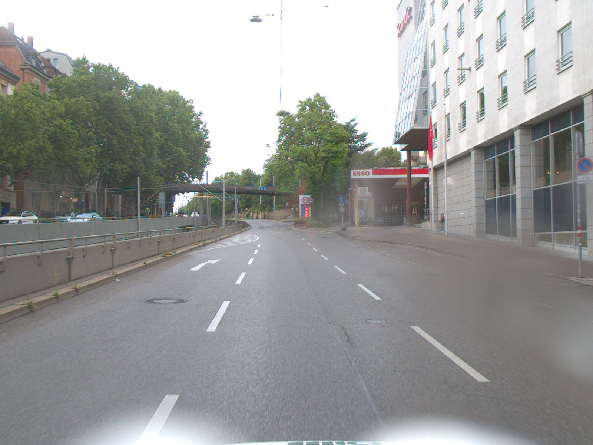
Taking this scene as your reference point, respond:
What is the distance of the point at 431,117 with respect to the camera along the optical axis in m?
40.8

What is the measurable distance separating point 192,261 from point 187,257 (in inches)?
98.1

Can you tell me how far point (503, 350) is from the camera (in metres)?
7.29

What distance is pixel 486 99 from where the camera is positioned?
32.1 meters

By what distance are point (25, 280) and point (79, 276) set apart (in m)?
3.02

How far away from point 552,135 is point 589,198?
494 cm

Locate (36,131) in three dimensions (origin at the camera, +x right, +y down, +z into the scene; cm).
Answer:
(-2459, -823, 5676)

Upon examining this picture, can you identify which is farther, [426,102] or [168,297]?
[426,102]

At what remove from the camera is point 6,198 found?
69361 millimetres

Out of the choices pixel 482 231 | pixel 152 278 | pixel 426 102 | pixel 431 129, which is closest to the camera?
pixel 152 278

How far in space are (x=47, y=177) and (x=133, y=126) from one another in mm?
13427

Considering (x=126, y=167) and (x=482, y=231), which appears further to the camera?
(x=126, y=167)

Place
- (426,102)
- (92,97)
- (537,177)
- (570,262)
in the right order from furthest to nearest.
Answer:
(92,97), (426,102), (537,177), (570,262)

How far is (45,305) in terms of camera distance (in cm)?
1019

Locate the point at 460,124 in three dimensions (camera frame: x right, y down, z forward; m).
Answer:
(10.11, -5.74, 36.61)

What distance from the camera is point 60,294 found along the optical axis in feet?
35.7

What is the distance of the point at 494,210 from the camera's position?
111 ft

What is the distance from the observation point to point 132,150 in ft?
252

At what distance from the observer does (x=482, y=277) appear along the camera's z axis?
1634cm

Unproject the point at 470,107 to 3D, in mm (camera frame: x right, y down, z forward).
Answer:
(10143, -6413, 34807)

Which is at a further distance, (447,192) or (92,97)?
(92,97)

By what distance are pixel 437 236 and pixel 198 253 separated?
15709 mm

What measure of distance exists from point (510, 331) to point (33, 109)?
55632 mm
